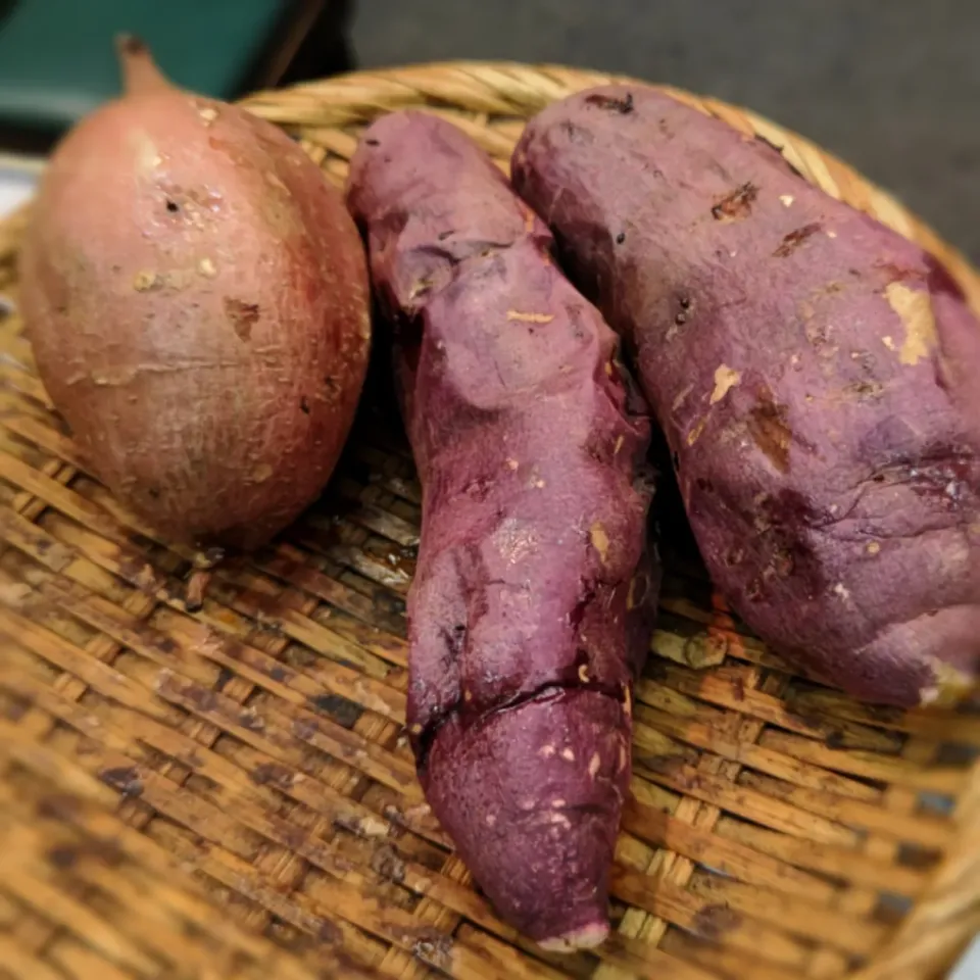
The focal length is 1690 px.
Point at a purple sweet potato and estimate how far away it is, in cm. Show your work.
Location: (513, 529)
Opposite edges: (458, 131), (569, 945)
Apparent size = √((569 - 458)² + (945 - 131)²) = 822 px
Real size ≈ 15.0 cm
Depth = focal length × real size / apparent size = 1690 × 15.0 / 822 = 30.8 cm
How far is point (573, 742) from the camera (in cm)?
29.1
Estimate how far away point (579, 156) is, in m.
0.348
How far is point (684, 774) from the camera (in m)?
0.328
